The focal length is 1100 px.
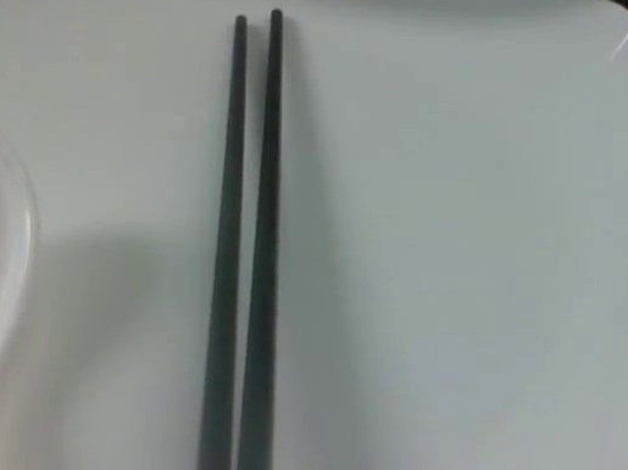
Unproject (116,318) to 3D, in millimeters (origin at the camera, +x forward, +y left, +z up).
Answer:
(280, 48, -20)

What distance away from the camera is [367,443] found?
0.250m

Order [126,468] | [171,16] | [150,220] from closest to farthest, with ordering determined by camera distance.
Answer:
[126,468]
[150,220]
[171,16]

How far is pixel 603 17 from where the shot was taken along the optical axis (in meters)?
0.344

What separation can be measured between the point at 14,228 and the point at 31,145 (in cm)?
5.6

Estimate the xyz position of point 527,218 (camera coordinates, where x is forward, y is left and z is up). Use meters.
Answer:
(0.302, -0.059, 0.005)

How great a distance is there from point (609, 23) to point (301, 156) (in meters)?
0.108

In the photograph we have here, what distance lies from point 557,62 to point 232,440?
16.3cm

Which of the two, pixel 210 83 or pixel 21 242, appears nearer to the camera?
pixel 21 242

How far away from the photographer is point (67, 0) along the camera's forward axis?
370 mm

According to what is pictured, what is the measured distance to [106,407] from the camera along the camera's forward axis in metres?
0.261

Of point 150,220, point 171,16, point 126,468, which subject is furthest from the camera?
point 171,16

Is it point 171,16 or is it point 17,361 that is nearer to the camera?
point 17,361

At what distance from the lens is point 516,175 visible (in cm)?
31.5

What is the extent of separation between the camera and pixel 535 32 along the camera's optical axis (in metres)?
0.351

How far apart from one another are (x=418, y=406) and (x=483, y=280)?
0.148ft

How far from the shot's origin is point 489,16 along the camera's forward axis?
36.0 cm

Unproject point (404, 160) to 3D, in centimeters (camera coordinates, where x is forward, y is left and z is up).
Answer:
(32.2, -2.6, 2.2)

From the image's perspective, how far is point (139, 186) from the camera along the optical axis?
31.5cm

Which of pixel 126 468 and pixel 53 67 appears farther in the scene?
pixel 53 67

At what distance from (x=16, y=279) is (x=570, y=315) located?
13.2 centimetres

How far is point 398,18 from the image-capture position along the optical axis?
1.198 ft
